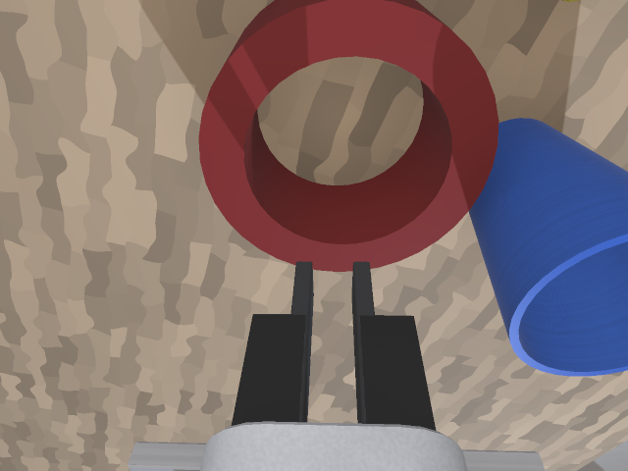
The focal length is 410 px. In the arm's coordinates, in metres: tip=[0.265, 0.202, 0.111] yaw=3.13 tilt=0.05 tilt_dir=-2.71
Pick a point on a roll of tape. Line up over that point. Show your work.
Roll of tape: pixel (377, 203)
Going straight down, the gripper lands at: (326, 170)
Gap right in the picture ≈ 0.023 m
Gap up in the picture ≈ -0.005 m
Picture right, in the arm's axes = (cos(yaw), sin(yaw)) = (cos(3.13), sin(3.13)) = (-1.000, 0.012)
Picture up, in the arm's axes = (-sin(yaw), cos(yaw)) = (-0.012, -1.000)
Move = gap right * picture right + gap up * picture up = 0.023 * (-1.000, 0.012) + (-0.005) * (-0.012, -1.000) = (-0.023, 0.005) m
Goal = tip + move = (0.265, 0.202) + (-0.023, 0.005) = (0.242, 0.207) m
Distance to move = sqrt((-0.023)^2 + 0.005^2) = 0.024 m
Already lined up (within 0.02 m)? 0.024 >= 0.02, so no
